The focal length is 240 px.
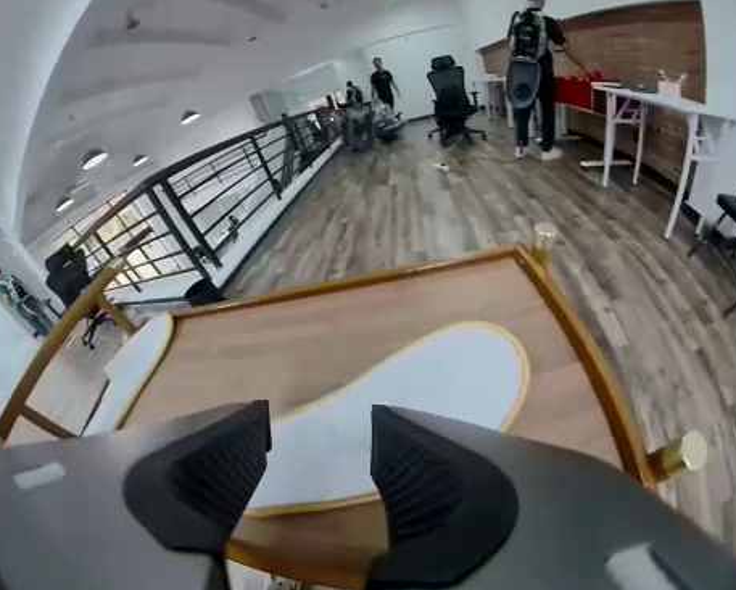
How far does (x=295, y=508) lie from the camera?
135 mm

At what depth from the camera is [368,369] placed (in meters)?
0.213

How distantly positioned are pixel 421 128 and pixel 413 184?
316.6cm

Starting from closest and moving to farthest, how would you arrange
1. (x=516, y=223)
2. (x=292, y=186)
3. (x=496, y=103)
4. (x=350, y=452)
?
(x=350, y=452)
(x=516, y=223)
(x=292, y=186)
(x=496, y=103)

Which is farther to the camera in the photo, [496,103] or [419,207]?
[496,103]

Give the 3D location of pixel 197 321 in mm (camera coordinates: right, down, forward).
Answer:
(-268, 45, 325)

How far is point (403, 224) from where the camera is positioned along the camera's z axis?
5.722 feet

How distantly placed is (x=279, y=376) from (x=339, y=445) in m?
0.097

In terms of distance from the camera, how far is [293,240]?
2007 mm

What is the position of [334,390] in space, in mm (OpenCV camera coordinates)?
(-28, 84, 204)

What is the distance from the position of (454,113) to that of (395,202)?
6.571 feet

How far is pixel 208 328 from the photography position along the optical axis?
1.011 ft

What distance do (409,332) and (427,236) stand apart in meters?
1.439

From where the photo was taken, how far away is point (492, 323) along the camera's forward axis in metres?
0.213

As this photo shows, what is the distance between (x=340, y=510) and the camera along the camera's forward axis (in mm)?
135

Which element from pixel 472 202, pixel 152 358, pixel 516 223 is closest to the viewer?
pixel 152 358

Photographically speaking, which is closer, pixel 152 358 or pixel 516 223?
pixel 152 358

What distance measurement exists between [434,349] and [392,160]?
134.63 inches

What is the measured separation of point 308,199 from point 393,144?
2114mm

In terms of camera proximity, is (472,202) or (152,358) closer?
(152,358)

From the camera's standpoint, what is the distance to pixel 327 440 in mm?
168

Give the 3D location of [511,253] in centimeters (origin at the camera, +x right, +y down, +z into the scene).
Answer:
(16.9, -4.6, 27.0)

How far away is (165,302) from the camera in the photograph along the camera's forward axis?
5.873 ft
